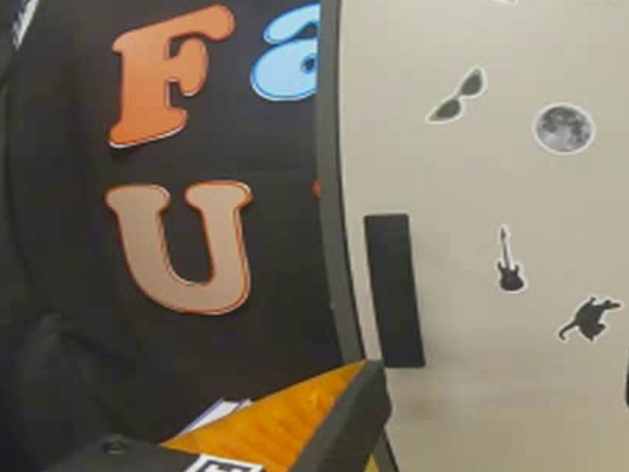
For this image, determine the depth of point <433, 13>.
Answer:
373 millimetres
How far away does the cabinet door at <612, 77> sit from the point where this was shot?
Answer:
340 millimetres
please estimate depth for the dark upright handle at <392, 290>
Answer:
383 millimetres
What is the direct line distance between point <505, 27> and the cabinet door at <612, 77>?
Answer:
100 millimetres
